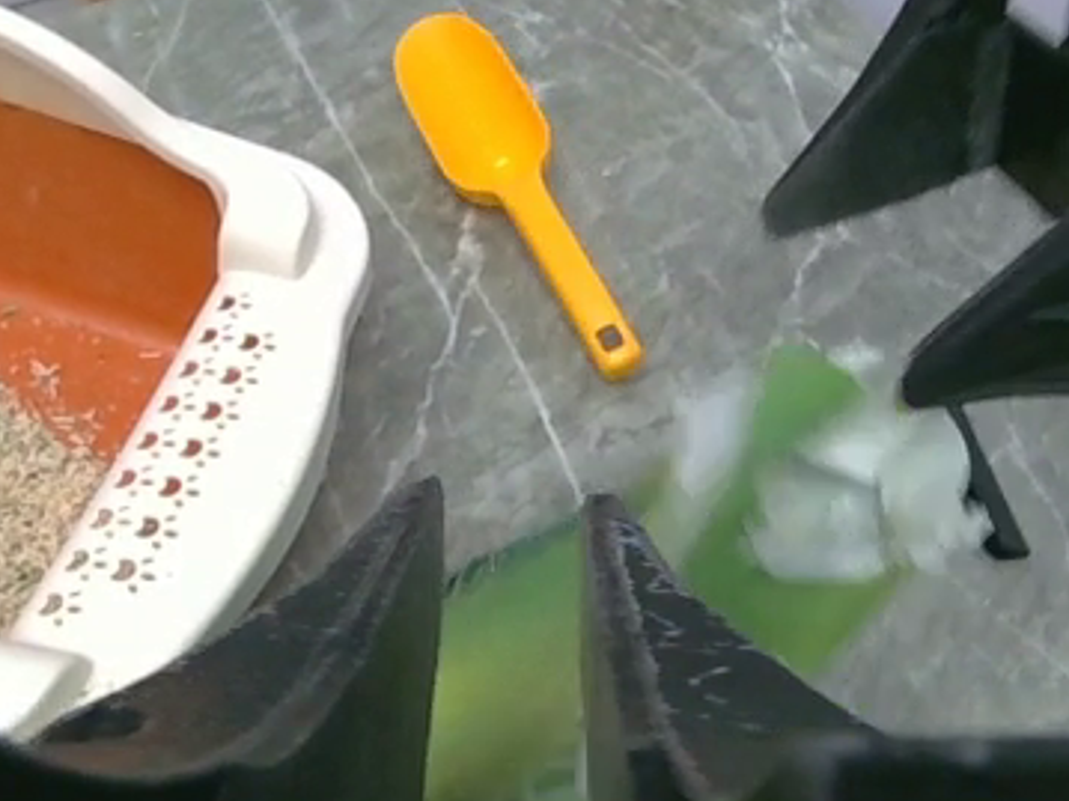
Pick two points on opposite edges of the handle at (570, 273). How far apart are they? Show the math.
Physical size ≈ 11.5 cm
Edge pixels: (517, 183), (630, 376)
Size in pixels = √((630 - 517)² + (376 - 183)²) = 224 px
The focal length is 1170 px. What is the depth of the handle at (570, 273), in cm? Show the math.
Depth = focal length · physical size / size in pixels = 1170 · 11.5 / 224 = 60.1 cm
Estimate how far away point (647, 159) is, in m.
0.673
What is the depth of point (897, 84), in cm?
33.1
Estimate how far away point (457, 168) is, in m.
0.598
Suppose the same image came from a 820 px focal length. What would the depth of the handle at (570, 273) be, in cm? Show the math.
Depth = focal length · physical size / size in pixels = 820 · 11.5 / 224 = 42.1 cm
